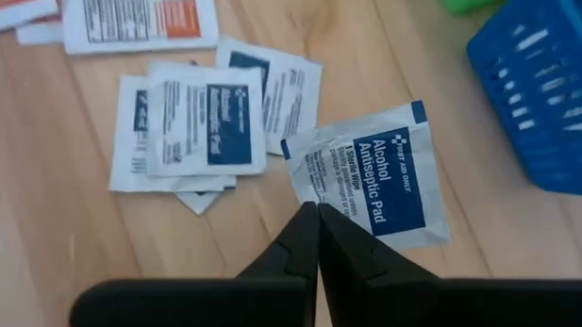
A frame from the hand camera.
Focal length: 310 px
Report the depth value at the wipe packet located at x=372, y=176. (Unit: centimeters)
10.7 centimeters.
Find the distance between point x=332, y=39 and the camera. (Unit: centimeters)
Point x=332, y=39 sits about 15.9 centimeters away.
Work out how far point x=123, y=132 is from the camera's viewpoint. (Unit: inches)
Approximately 5.0 inches.
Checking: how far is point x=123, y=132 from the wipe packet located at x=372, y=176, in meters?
Looks like 0.102 meters.
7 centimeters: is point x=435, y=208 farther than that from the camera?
Yes.
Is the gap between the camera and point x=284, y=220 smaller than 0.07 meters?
No.
